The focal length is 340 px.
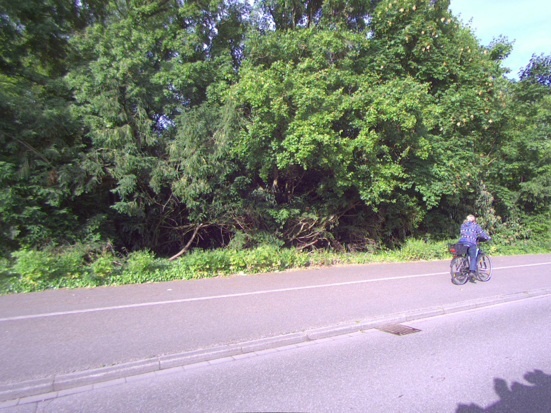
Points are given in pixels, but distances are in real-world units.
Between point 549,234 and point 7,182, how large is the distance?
2199 centimetres

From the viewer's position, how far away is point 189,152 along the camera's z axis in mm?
8330

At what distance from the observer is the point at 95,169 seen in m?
8.84

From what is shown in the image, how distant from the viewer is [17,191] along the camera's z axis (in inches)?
296

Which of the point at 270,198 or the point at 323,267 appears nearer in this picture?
the point at 323,267

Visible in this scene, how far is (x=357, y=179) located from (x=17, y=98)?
956cm

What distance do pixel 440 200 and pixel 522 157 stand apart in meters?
6.17

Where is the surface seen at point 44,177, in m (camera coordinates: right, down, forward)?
(-5.49, -0.67, 8.05)

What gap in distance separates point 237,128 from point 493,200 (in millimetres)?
15783

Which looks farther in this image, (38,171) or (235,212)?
(235,212)

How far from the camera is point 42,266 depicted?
7.00 m

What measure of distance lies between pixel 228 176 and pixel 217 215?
6.88 feet

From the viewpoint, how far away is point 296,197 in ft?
45.1

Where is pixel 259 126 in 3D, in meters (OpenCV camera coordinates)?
(-0.42, -1.98, 8.74)

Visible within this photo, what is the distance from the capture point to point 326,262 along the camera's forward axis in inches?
409

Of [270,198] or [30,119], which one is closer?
[30,119]

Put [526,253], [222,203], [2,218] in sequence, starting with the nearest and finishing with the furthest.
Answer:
[2,218] < [222,203] < [526,253]

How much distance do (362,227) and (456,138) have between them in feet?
15.5

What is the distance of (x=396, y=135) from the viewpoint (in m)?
11.1

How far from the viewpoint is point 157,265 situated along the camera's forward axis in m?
8.11

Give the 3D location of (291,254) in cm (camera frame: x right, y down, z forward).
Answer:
(51, 142, 1053)

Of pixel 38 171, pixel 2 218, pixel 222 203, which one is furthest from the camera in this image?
pixel 222 203

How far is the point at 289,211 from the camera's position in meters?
11.4
